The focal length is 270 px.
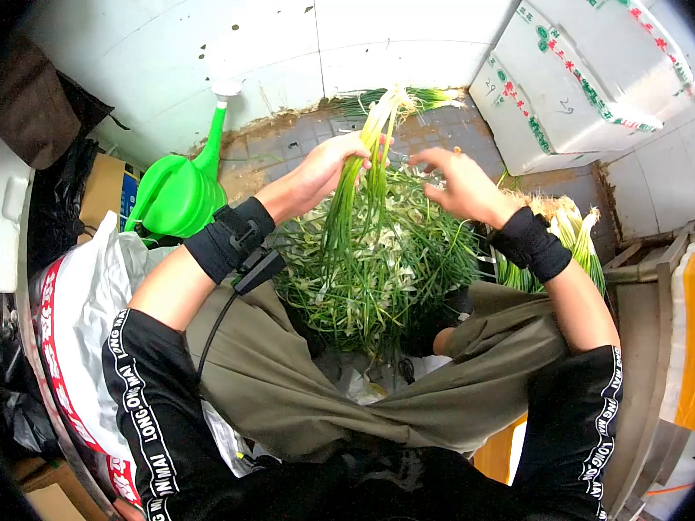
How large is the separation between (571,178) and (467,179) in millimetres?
1031

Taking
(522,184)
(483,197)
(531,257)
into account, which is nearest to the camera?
(531,257)

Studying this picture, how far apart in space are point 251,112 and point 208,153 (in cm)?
22.4

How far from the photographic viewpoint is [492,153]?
0.823 meters

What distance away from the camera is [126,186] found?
576 millimetres

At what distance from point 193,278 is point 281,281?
1.728ft

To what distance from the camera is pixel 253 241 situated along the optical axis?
275 millimetres

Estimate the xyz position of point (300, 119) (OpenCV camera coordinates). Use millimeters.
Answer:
(-169, -499, 841)

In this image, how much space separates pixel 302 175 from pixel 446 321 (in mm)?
635

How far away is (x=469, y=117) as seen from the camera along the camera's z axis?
83.8 cm

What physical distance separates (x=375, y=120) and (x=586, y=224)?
64.1 centimetres

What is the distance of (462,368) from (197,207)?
70.6cm

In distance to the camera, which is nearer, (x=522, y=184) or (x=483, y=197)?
(x=483, y=197)

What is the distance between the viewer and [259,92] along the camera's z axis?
656mm

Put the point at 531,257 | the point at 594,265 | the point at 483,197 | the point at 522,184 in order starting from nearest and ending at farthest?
1. the point at 531,257
2. the point at 483,197
3. the point at 594,265
4. the point at 522,184

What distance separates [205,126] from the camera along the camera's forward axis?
68.9cm

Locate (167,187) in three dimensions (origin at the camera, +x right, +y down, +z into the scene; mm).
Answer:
(-476, -193, 567)

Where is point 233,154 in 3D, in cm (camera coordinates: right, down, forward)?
(-40.1, -36.9, 81.5)

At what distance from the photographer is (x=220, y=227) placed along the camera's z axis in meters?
0.251

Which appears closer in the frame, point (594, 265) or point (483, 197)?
point (483, 197)

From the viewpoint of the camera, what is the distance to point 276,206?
0.900 feet

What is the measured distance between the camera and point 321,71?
0.641 meters
